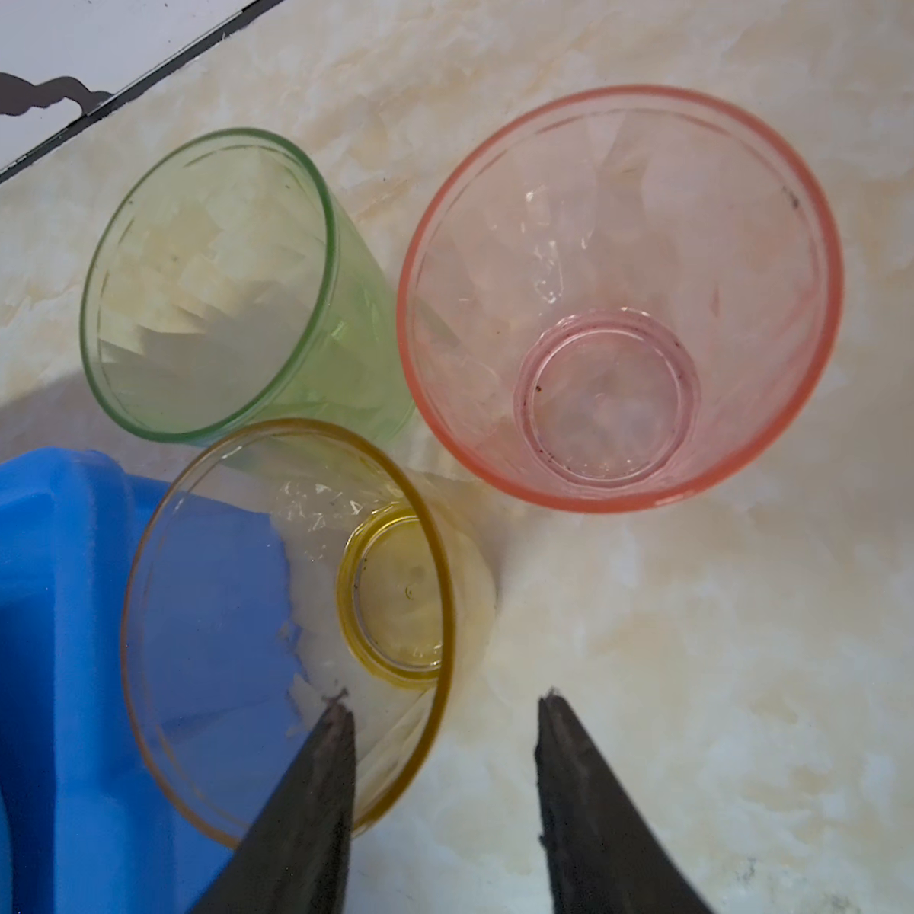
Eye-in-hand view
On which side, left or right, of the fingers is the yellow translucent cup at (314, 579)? left
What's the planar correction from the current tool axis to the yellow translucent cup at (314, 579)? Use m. 0.050 left, then 0.056 down
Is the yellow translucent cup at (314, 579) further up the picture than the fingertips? yes
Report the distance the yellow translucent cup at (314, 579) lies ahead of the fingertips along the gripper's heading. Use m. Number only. 0.101
